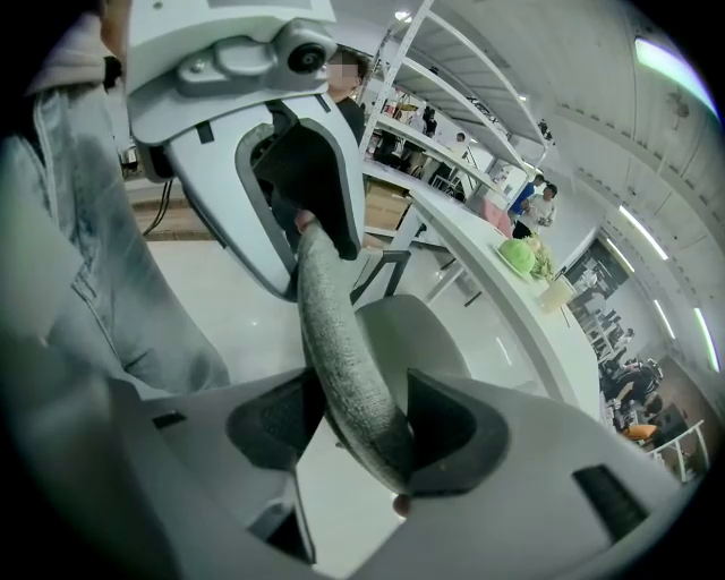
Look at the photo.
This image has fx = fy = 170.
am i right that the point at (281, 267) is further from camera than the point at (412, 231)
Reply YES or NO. NO
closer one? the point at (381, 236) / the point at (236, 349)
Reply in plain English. The nearer one is the point at (236, 349).
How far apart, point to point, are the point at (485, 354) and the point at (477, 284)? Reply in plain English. They're about 1278 mm apart.
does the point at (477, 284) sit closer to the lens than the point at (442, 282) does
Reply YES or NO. YES
